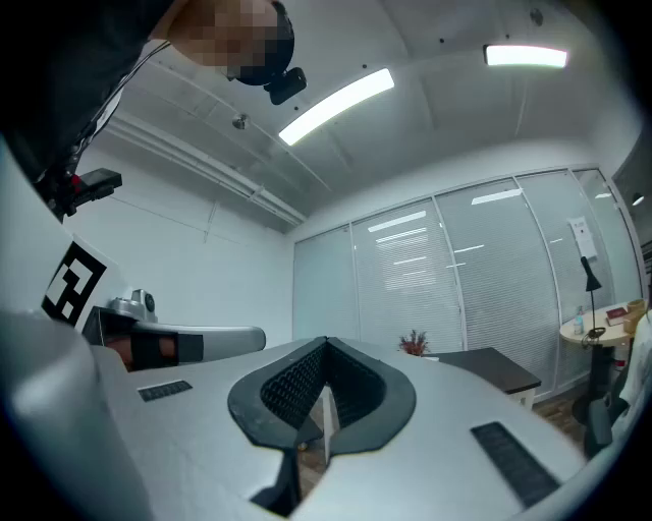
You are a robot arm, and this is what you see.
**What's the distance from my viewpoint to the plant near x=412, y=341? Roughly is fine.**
0.9m, roughly.

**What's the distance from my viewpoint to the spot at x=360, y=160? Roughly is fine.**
2.2m, roughly.

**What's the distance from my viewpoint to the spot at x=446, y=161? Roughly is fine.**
1.4m, roughly.

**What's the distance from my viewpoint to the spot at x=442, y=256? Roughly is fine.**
1.3m, roughly.

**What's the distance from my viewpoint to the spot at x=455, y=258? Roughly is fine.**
1.2m, roughly.

